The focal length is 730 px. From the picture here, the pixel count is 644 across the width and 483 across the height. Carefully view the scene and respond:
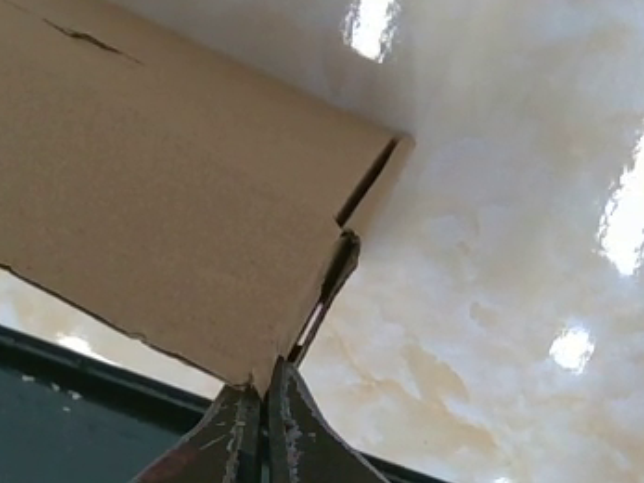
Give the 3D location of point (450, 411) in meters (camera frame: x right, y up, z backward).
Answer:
(0.047, -0.063, -0.270)

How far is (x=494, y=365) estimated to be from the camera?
260mm

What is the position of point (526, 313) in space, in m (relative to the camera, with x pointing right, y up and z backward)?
(0.069, -0.025, -0.250)

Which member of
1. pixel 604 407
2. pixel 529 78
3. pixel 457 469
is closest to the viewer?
pixel 529 78

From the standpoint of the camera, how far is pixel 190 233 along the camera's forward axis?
0.497 feet

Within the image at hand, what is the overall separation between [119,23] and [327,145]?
0.085m

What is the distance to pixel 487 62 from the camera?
226 mm

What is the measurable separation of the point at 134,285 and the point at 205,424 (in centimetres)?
4.8

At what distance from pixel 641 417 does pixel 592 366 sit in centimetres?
2.5

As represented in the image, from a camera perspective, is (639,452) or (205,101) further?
(639,452)

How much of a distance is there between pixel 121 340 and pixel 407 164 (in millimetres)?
139

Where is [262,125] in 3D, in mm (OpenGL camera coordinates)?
(-16, 31, -200)

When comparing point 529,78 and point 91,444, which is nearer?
point 529,78

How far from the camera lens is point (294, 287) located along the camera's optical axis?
0.483 feet

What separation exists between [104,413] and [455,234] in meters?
0.169

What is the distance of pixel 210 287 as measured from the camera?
0.146 m

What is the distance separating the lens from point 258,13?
0.237 m

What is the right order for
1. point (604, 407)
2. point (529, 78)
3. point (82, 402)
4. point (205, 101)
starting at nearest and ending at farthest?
1. point (205, 101)
2. point (529, 78)
3. point (604, 407)
4. point (82, 402)

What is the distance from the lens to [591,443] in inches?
10.29

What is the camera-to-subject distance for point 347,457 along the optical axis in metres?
0.094

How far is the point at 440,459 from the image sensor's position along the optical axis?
278 mm

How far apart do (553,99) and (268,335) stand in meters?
0.132
